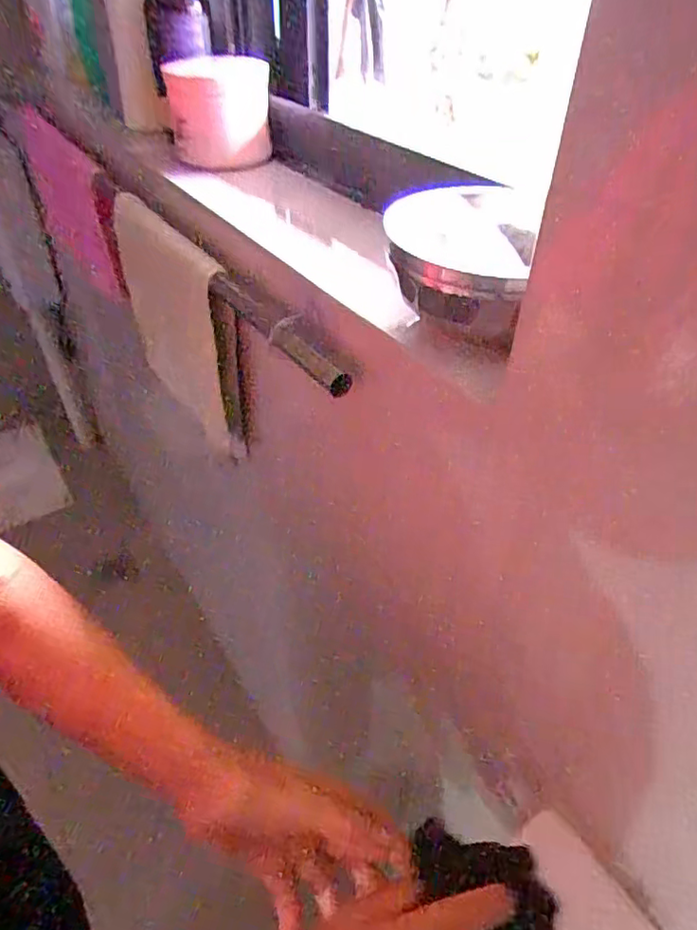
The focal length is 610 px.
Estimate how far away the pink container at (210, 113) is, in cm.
62.7
